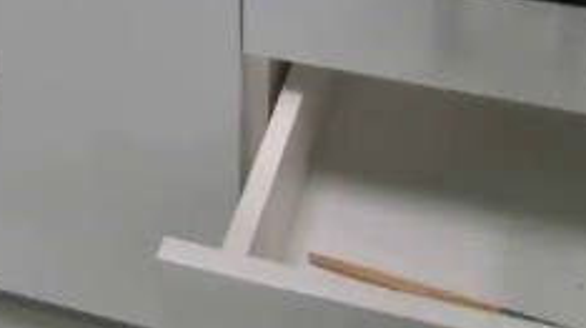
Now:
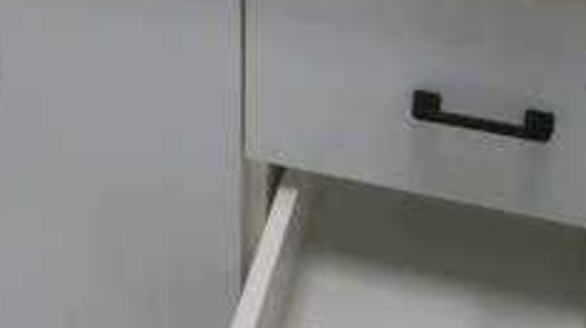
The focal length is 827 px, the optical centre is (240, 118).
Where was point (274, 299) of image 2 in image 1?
[276, 213]
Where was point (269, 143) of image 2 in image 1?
[272, 30]
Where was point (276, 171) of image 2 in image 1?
[280, 68]
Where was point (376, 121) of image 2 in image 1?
out of view
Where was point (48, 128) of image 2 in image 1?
[26, 28]
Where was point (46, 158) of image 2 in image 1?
[24, 65]
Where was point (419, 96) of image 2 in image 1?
out of view
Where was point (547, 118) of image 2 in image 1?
out of view
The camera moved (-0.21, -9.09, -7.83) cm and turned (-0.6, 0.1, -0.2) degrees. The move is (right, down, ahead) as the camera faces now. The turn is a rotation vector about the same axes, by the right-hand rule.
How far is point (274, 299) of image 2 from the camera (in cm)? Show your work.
In image 1: (276, 213)
Lens distortion: small
Without the rotation = (276, 213) rotated by (0.6, -0.1, 0.2) degrees = (274, 204)
Disparity in y = 204 − 299 = -95 px
Pixels from centre = 204 − 118 = 86 px
Depth = (focal length × move down − pixels from centre × move ahead) / disparity = (827 × (-9.09) − 86 × (-7.83)) / (-95) = (-7517.43 − (-673.38)) / (-95) = -6844.05 / (-95) = 72.0 cm
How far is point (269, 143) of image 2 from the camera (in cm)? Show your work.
In image 1: (272, 30)
Lens distortion: small
Without the rotation = (272, 30) rotated by (0.6, -0.1, 0.2) degrees = (271, 21)
Disparity in y = 21 − 143 = -122 px
Pixels from centre = 21 − 118 = -97 px
Depth = (focal length × move down − pixels from centre × move ahead) / disparity = (827 × (-9.09) − (-97) × (-7.83)) / (-122) = (-7517.43 − 759.51) / (-122) = -8276.94 / (-122) = 67.8 cm
